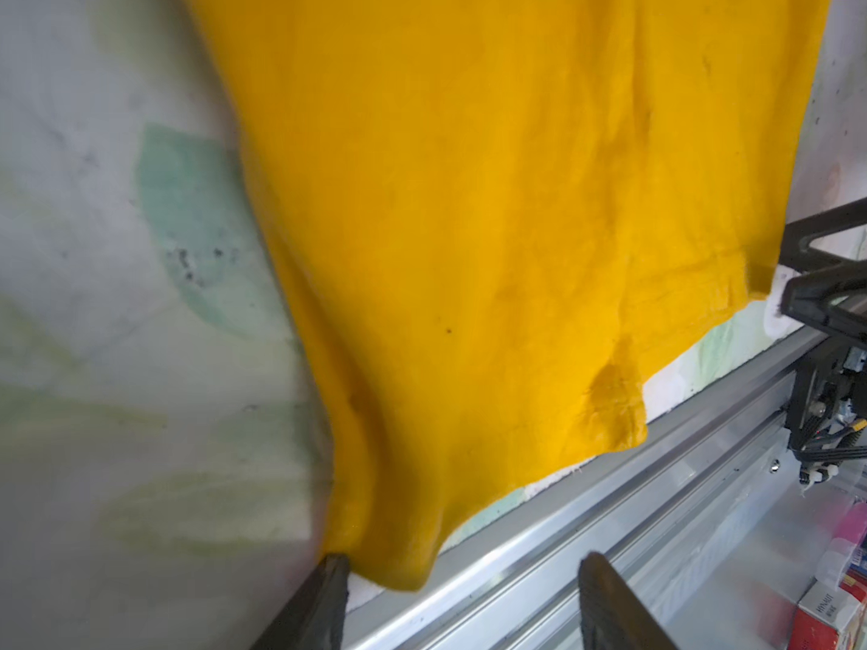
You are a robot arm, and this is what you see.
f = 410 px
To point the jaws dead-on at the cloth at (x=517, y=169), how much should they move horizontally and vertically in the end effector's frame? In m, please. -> right by 0.013 m / up by 0.080 m
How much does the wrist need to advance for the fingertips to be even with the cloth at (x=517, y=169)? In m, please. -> 0.039 m
